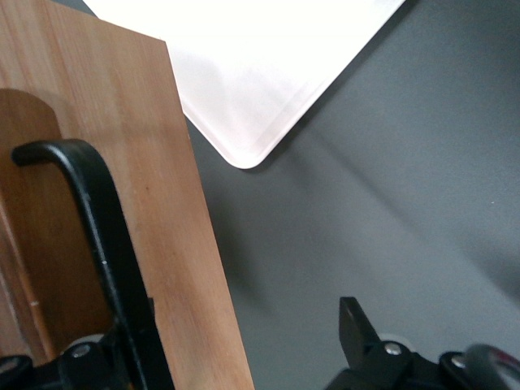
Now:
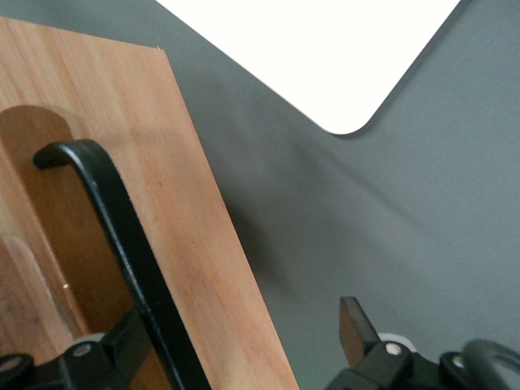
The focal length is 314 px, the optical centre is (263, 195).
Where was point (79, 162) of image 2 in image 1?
moved
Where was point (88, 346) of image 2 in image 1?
on the gripper
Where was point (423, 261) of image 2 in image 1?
[298, 289]
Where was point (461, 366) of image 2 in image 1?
on the gripper
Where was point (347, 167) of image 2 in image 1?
[244, 198]
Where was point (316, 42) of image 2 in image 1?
[227, 84]
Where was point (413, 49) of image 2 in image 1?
[302, 109]
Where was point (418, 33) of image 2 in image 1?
[306, 96]
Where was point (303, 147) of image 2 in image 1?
[210, 173]
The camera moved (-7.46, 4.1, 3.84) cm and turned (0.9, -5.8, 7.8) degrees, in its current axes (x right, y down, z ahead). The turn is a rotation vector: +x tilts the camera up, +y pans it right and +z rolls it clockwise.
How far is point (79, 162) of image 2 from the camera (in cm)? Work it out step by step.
Same point in image 1: it moved, so can't triangulate
Estimated depth ~ 11.3 cm
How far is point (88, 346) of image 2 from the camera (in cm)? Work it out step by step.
Same point in image 1: it moves with the camera, so can't triangulate
Estimated depth ~ 10.0 cm
